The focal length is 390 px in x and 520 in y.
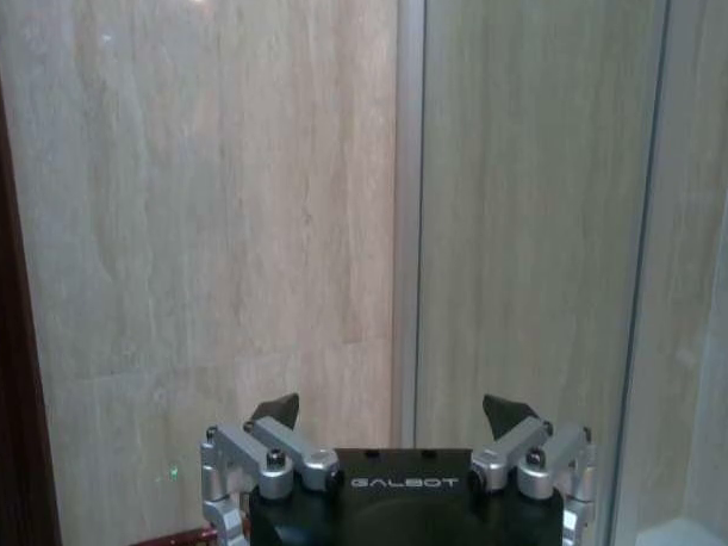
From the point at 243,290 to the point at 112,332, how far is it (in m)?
0.173

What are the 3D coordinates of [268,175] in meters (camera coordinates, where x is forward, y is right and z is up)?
(0.557, -0.136, 0.104)

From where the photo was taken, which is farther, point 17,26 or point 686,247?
point 17,26

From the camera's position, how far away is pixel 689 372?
264mm

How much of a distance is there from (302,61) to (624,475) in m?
0.513

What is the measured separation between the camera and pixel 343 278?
0.616 metres

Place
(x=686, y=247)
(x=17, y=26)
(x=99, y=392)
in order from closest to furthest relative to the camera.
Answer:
(x=686, y=247)
(x=17, y=26)
(x=99, y=392)

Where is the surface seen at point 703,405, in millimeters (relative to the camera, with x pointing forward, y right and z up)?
(256, 229, -67)

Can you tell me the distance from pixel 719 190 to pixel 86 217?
0.627 meters

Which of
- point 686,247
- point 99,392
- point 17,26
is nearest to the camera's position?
point 686,247

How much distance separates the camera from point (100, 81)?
478mm

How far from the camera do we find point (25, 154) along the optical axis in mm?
466

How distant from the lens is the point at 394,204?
0.620 m

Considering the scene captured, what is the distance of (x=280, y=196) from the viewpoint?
1.858 feet

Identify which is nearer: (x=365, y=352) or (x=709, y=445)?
(x=709, y=445)

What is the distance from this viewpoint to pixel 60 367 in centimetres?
51.2

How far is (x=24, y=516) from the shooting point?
503mm

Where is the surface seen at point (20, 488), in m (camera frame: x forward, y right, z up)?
(0.496, -0.433, -0.204)

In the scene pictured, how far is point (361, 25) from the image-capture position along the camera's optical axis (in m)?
0.566

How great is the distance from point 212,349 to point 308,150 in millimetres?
258

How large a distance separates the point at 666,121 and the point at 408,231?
37.5cm

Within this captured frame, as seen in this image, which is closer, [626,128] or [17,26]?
[626,128]

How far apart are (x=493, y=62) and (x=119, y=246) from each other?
52.8 cm
